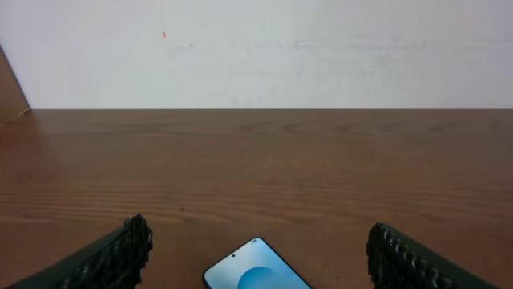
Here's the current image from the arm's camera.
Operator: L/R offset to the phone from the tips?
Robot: left 4 mm
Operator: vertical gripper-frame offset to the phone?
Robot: down 153 mm
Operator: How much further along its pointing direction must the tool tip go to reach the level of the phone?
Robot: around 108 mm
